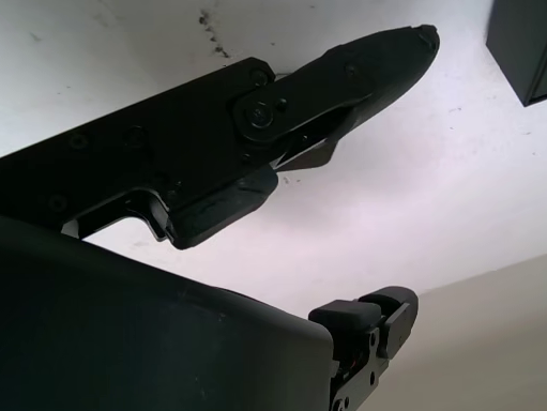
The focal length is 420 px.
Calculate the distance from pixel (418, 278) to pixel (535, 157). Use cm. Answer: 32.8
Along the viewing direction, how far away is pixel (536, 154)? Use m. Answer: 0.309
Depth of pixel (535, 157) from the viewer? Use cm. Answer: 31.5
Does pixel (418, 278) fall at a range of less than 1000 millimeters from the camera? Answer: Yes
